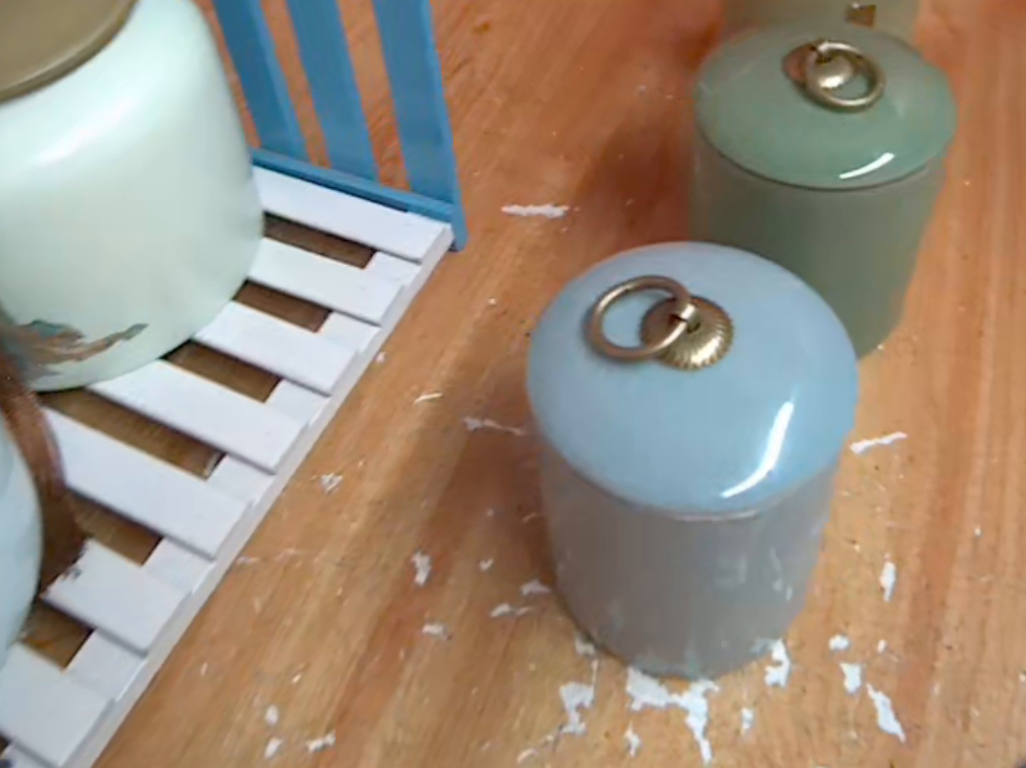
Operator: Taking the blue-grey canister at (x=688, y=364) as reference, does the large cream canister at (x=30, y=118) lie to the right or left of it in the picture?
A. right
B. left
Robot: B
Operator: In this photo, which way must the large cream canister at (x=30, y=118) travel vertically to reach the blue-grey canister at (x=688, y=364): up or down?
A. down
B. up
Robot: A
